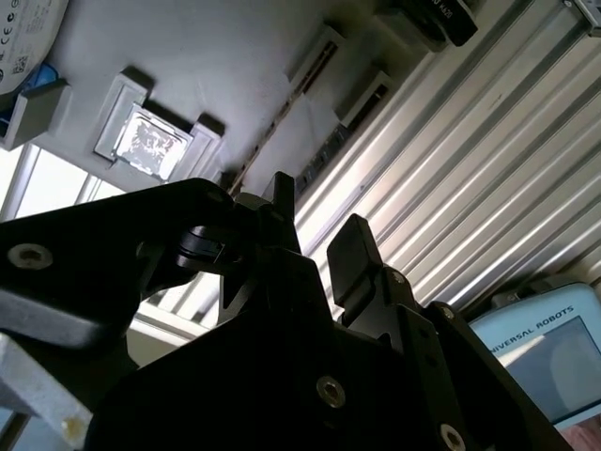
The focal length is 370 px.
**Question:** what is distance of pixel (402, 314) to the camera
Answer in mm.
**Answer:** 95

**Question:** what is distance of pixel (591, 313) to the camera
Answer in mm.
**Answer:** 301

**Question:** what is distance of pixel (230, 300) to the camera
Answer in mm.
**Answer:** 103

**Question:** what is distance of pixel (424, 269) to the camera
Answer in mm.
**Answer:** 307

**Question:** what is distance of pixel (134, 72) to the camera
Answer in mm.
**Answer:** 209

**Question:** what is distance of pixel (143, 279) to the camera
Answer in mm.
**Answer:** 82

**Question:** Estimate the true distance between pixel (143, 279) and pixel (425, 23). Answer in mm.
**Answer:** 153

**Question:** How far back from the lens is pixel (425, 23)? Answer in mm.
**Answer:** 158

